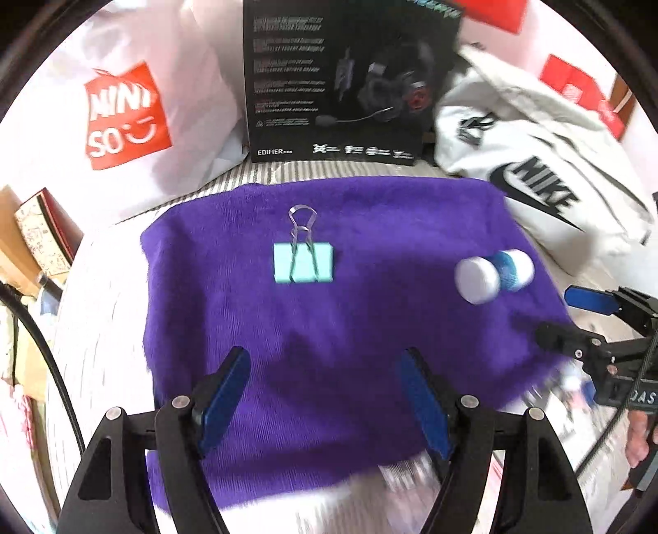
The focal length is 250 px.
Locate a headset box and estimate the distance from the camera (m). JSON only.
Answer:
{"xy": [346, 82], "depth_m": 0.187}

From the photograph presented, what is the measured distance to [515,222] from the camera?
20.5cm

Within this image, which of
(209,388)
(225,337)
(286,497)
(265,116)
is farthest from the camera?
(265,116)

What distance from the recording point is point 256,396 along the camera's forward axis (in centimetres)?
14.0

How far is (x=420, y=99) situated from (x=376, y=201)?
0.138m

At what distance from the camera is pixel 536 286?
18.1 cm

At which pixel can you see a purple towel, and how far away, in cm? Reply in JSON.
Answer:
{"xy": [370, 329], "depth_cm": 16.9}

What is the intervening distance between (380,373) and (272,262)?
11.2cm

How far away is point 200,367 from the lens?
0.463 ft

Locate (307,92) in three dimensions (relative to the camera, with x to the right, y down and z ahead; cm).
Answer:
(-1.7, -18.9, 19.3)

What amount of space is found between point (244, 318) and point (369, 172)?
8.51 inches

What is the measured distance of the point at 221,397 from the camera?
0.078 metres

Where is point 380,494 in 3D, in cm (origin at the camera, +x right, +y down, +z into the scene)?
(3.5, 13.2, 11.6)

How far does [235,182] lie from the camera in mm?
244

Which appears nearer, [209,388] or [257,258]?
[209,388]

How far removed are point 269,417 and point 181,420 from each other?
83mm

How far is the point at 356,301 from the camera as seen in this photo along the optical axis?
178mm

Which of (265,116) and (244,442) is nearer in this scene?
(244,442)

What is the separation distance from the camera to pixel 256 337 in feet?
0.521
